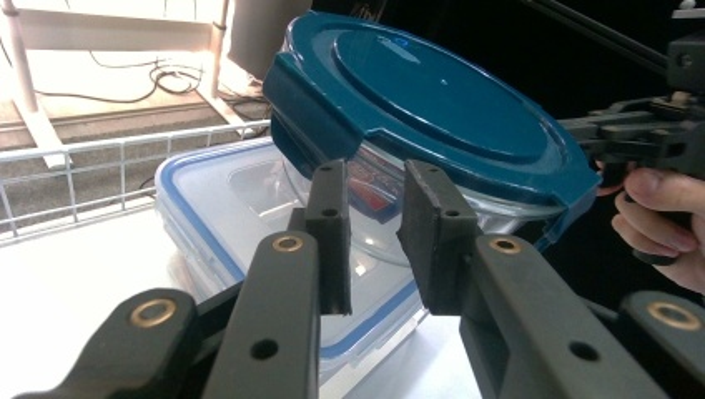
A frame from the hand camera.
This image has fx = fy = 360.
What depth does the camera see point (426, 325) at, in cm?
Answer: Approximately 49.2 centimetres.
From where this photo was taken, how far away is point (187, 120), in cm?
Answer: It's roughly 164.4 centimetres from the lens.
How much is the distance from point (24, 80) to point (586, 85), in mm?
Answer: I get 1881 millimetres.
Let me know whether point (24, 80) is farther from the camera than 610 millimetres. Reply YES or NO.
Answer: YES
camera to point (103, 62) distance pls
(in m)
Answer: Roughly 1.765 metres.
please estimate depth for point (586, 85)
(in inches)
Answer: Close to 39.9 inches.
